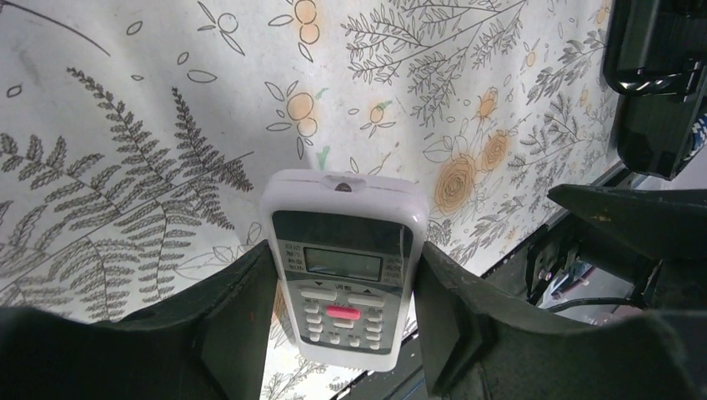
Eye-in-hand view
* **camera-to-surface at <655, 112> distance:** 32.3 cm
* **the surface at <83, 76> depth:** 10.8 cm
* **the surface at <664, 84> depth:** 29.0 cm
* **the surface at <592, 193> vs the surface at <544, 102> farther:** The surface at <544, 102>
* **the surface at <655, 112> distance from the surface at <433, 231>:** 25.5 cm
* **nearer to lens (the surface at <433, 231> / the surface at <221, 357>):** The surface at <221, 357>
